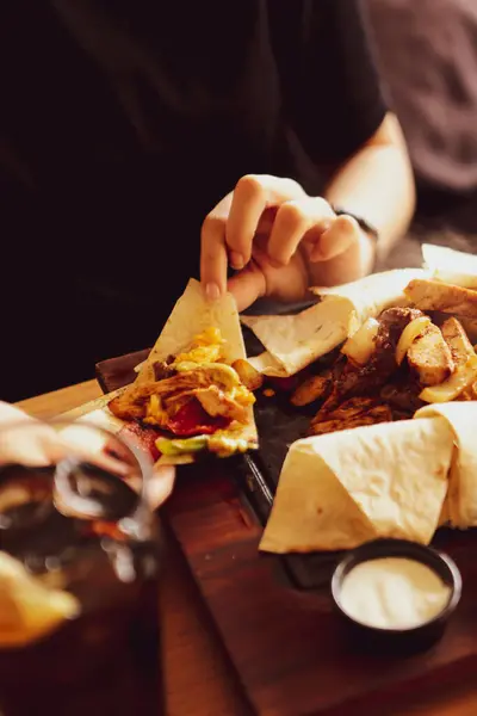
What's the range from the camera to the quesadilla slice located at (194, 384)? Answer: The range from the camera to the quesadilla slice located at (194, 384) is 794 mm.
